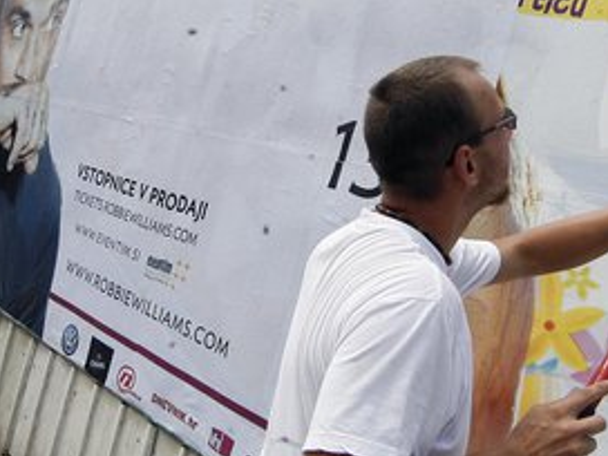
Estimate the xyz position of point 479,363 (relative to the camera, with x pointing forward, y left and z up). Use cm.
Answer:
(276, -53, -41)

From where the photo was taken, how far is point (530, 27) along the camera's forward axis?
9.00 feet

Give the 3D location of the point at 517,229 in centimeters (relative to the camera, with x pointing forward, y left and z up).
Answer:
(271, -63, 0)

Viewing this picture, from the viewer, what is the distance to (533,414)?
58.4 inches

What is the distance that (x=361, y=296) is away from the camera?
59.2 inches

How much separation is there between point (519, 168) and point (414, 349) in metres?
1.40

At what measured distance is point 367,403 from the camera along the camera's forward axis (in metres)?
1.40

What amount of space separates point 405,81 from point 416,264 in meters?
0.37

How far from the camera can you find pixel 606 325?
2.42 meters

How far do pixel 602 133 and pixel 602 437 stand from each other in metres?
0.81

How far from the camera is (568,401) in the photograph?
148 centimetres

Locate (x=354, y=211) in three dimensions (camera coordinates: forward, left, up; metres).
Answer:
(3.14, -0.17, 0.06)

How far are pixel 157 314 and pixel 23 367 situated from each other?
158 cm

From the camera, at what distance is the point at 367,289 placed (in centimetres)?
150

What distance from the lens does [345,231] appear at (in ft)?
5.55

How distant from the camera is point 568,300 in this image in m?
2.52

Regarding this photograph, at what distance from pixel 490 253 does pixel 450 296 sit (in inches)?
27.2

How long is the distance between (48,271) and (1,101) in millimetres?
1571
